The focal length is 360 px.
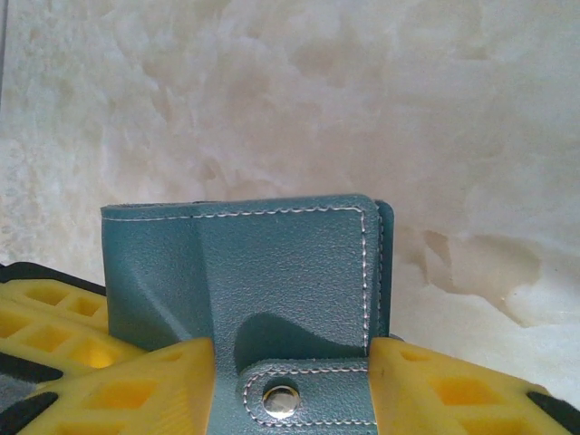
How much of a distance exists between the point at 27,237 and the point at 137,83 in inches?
9.88

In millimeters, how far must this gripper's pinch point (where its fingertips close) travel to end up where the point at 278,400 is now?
11

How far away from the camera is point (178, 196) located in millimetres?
229

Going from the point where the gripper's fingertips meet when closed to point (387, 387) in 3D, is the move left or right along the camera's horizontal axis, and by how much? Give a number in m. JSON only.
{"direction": "right", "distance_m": 0.021}

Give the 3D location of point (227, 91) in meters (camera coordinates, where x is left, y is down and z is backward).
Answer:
(0.035, -0.073, -0.199)

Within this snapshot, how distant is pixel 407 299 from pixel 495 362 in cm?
3.7

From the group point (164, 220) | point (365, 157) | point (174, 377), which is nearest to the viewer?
point (174, 377)

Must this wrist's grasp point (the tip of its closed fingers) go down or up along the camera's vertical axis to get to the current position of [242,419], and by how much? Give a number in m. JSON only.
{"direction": "down", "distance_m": 0.017}

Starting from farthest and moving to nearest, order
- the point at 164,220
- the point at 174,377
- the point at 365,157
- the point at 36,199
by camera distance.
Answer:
the point at 36,199, the point at 365,157, the point at 164,220, the point at 174,377

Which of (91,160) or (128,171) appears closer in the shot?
(128,171)

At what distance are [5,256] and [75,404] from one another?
1.579 ft

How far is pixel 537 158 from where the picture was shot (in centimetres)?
11.8

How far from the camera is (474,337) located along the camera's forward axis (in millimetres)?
132

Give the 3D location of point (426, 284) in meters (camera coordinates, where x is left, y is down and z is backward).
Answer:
(-0.054, 0.025, -0.141)

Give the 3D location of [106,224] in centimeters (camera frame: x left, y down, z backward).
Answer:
(4.9, 0.1, -9.5)

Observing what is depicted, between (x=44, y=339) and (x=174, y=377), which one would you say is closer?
(x=174, y=377)

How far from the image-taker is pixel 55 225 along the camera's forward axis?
0.34m

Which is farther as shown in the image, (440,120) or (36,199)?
(36,199)

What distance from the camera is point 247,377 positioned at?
0.09m

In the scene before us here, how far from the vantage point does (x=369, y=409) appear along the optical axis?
0.09m

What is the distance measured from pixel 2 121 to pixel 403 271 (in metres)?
0.48

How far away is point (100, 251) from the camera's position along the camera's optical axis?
0.29m

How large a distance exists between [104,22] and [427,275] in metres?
0.29

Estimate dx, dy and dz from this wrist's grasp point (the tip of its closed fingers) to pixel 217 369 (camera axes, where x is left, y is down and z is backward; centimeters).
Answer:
(2.0, 0.4, -0.1)

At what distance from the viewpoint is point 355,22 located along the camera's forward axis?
152 millimetres

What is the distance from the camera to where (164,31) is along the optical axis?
0.23 metres

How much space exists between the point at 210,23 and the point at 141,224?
0.528 ft
